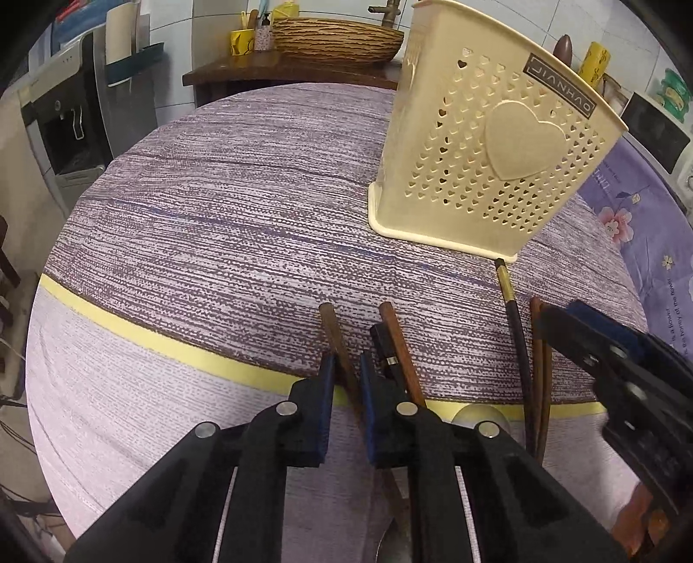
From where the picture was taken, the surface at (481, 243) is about 18.0 centimetres away.
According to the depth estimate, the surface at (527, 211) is 14.7 centimetres from the camera.
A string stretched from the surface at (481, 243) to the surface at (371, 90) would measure 38.4 centimetres.
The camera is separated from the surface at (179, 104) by 54.7 centimetres.
